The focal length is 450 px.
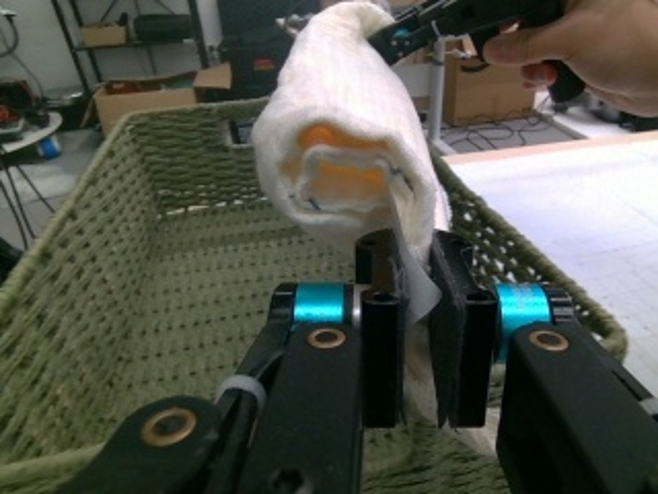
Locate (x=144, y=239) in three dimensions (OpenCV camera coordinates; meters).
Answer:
(-0.170, -0.007, 0.431)

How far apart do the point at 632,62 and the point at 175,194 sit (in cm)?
42.9

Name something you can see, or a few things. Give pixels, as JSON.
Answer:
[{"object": "cloth", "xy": [352, 145]}]

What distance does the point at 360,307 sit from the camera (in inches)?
3.19

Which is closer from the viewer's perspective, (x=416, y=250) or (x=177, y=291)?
(x=416, y=250)

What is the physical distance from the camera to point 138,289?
393 mm

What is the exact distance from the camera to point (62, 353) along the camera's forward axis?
0.262m

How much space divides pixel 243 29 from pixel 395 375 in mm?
2968

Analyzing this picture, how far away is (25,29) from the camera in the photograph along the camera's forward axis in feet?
8.579

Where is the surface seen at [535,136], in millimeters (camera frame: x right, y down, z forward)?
(1126, -600, 2340)

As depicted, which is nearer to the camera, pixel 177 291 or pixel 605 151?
pixel 177 291

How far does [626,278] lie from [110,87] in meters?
2.784

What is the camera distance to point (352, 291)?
87 mm

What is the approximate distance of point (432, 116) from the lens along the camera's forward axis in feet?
6.920

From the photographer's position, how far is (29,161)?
2.489 metres

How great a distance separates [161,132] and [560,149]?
1.749ft

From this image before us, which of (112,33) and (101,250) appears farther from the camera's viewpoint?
(112,33)

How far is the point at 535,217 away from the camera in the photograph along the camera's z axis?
0.468 metres
